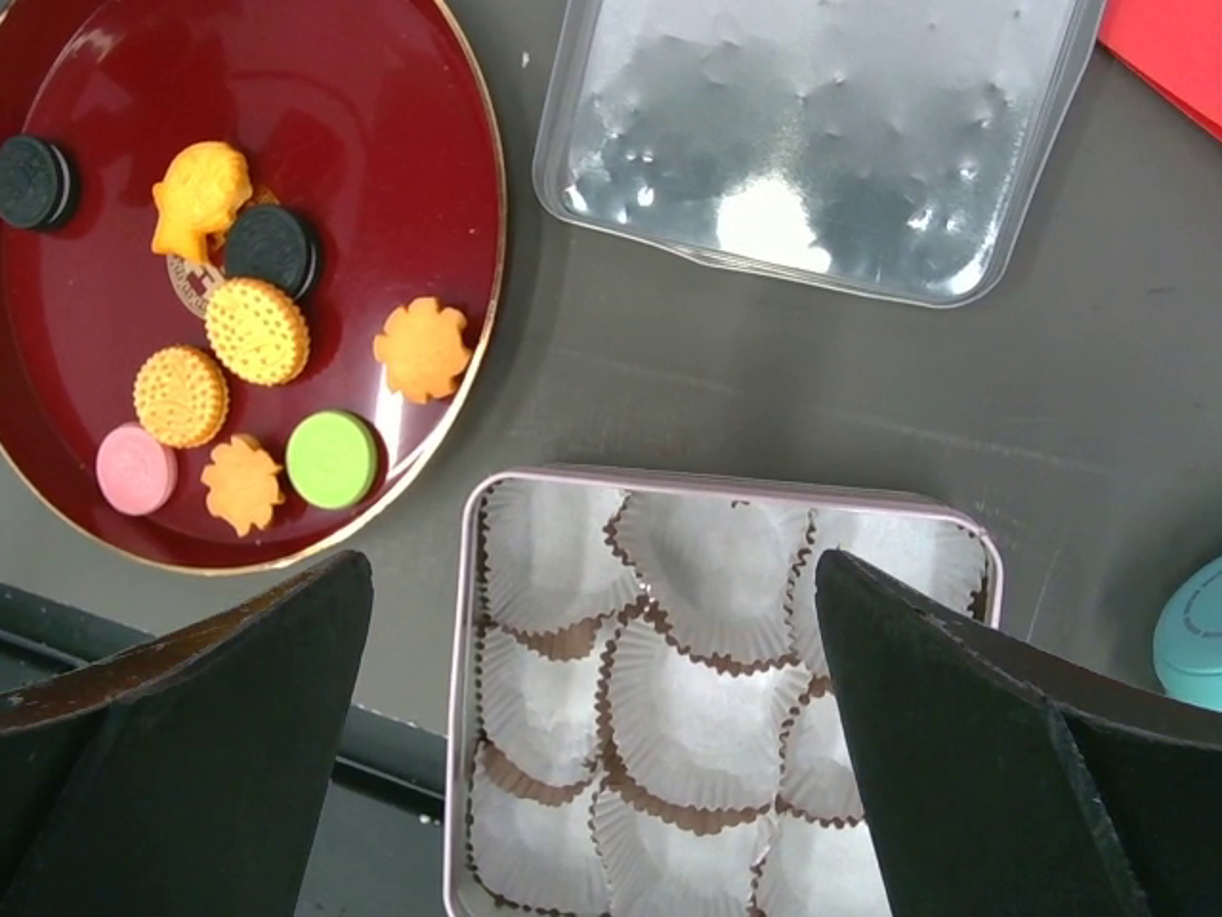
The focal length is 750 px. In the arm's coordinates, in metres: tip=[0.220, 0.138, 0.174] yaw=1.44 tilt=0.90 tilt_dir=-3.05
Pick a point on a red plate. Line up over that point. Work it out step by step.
Red plate: pixel (354, 104)
Where the gripper would land: (690, 517)
Offset right in the image ≈ -0.154 m
Offset up in the image ≈ 0.179 m
Image right, in the arm's axes = (cos(yaw), sin(yaw)) = (cos(1.44), sin(1.44)) = (0.130, 0.991)
Image up, in the arm's axes = (-sin(yaw), cos(yaw)) = (-0.991, 0.130)
Move = offset right × image right + offset up × image up = -0.154 × (0.130, 0.991) + 0.179 × (-0.991, 0.130) = (-0.197, -0.129) m
Target = tip + move = (0.220, 0.138) + (-0.197, -0.129) = (0.023, 0.009) m
Distance to move = √((-0.197)² + (-0.129)²) = 0.235 m
Already lined up (within 0.02 m)? 0.235 ≥ 0.02, so no
